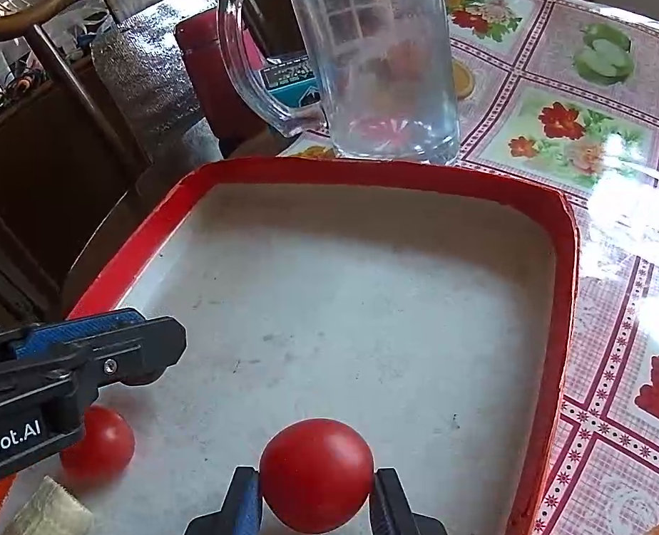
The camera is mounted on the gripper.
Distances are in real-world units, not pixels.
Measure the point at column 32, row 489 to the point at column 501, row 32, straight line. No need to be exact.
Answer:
roughly 17 inches
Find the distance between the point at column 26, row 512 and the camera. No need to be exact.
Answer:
roughly 5 inches
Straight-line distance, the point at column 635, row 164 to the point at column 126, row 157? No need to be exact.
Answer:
roughly 24 inches
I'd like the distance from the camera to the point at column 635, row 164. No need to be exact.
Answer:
roughly 9 inches
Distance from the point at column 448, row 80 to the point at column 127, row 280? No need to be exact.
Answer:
roughly 8 inches
